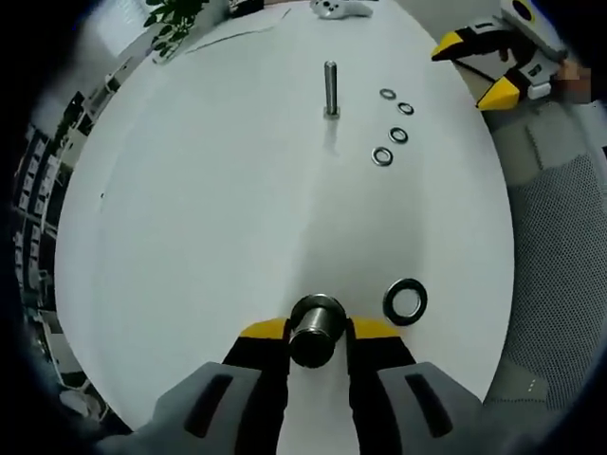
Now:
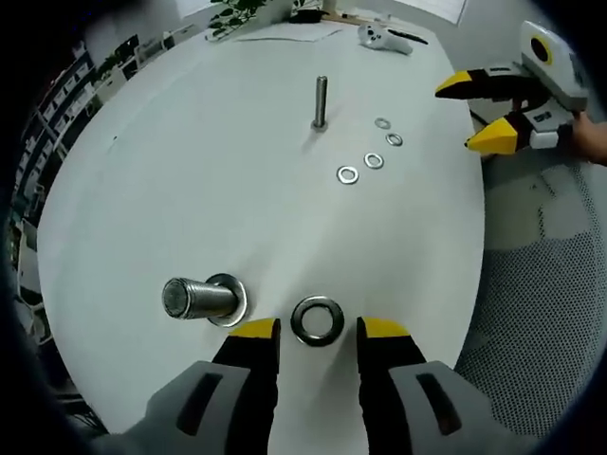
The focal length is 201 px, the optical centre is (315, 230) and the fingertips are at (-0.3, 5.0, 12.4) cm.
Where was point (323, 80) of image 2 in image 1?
[332, 66]
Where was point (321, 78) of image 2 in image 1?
[329, 64]
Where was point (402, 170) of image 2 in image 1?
[427, 138]
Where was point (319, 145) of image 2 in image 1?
[340, 133]
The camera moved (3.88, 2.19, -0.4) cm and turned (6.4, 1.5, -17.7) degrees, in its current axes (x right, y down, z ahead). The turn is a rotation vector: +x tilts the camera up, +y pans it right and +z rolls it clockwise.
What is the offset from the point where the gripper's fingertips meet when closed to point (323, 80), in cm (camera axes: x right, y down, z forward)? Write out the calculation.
Match in image 1: (332, 66)
Lens distortion: too large to triangulate
Estimated depth ~ 13.3 cm
Right of the camera ~ 0.7 cm
Down from the camera ~ -12.5 cm
From the fingertips = (right, down, depth) - fingertips = (0.7, -12.5, 13.3) - (-0.3, 5.0, 12.4) = (1.0, -17.5, 0.9) cm
Between the fingers? no
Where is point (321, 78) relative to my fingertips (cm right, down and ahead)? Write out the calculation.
Match in image 1: (329, 64)
Lens distortion: too large to triangulate
Estimated depth ~ 13.2 cm
Right of the camera ~ 0.4 cm
Down from the camera ~ -12.7 cm
From the fingertips = (right, down, depth) - fingertips = (0.4, -12.7, 13.2) - (-0.3, 5.0, 12.4) = (0.7, -17.7, 0.8) cm
Between the fingers? no
